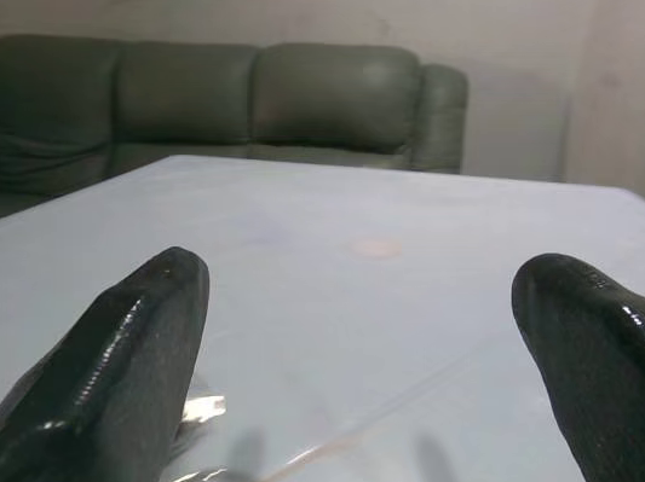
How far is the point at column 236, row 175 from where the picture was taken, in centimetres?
roughly 84.7 centimetres
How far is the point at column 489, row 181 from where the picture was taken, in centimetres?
roughly 85.6 centimetres
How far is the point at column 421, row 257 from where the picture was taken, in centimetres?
roughly 46.9 centimetres
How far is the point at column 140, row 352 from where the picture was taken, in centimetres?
roughly 6.6 centimetres
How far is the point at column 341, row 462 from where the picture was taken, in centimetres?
roughly 21.7 centimetres
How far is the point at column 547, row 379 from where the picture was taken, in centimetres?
roughly 9.1 centimetres
